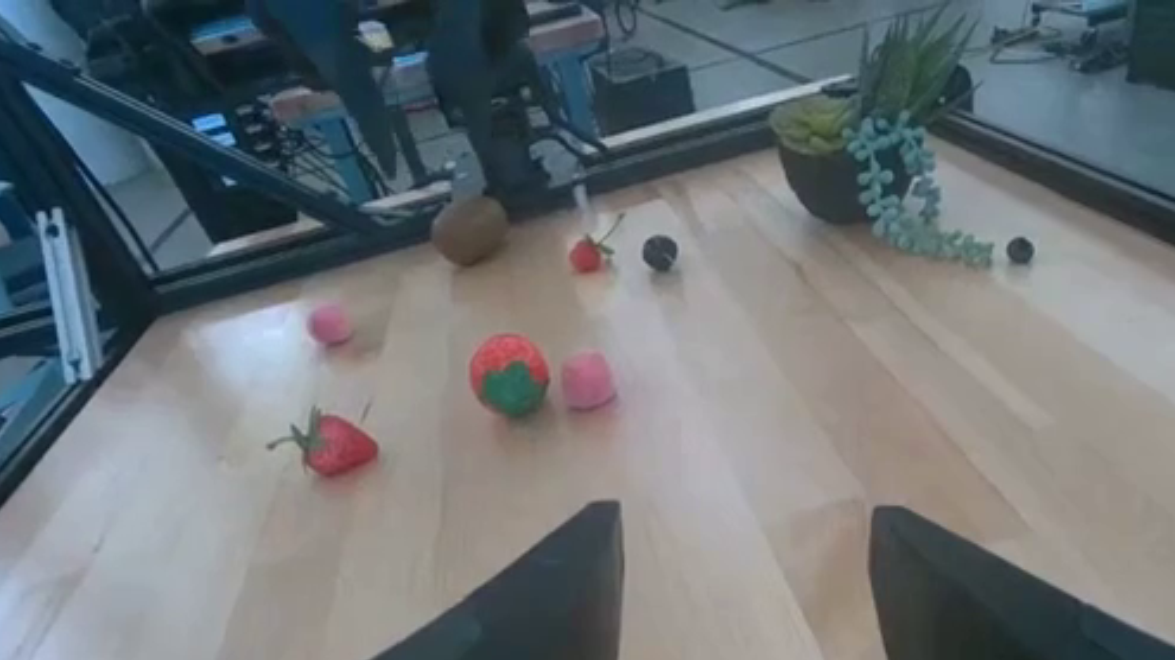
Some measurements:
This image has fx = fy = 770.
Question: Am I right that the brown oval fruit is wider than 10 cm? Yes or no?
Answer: No

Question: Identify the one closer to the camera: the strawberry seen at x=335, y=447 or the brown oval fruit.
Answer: The strawberry

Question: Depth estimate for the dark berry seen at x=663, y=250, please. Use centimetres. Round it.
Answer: 53 cm

